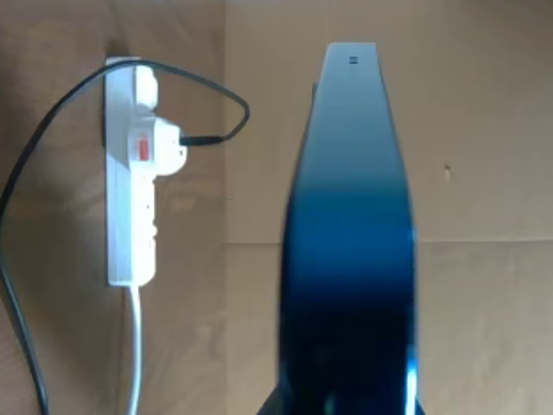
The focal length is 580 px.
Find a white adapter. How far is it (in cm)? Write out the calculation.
Location: (140, 135)
Opposite edges: (145, 68), (145, 282)
Apparent size = 282 − 68 = 214 px
True size ≈ 20.2 cm
Distance from the camera = focal length × true size ÷ apparent size = 580 × 20.2 ÷ 214 = 54.7 cm
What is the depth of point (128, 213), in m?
0.518
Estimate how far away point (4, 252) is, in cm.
37.2
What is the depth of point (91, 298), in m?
0.494
